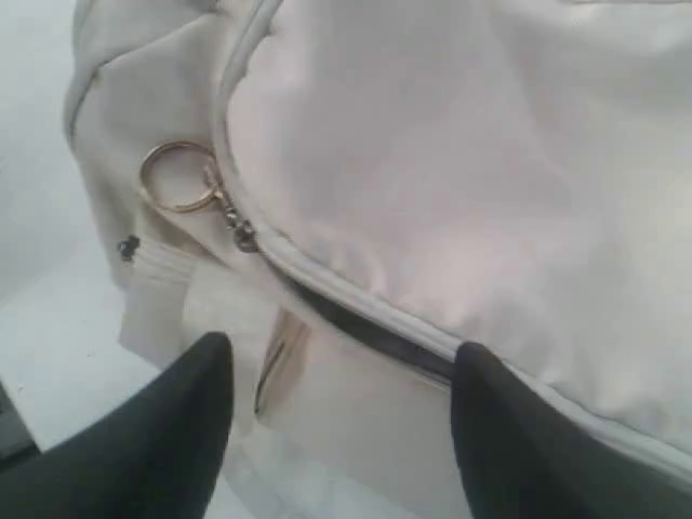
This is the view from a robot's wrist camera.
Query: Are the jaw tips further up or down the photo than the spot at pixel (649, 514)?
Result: up
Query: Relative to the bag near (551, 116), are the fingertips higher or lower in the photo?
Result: lower
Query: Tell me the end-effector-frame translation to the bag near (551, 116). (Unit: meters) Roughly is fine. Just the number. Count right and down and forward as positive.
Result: [0.11, -0.03, 0.18]
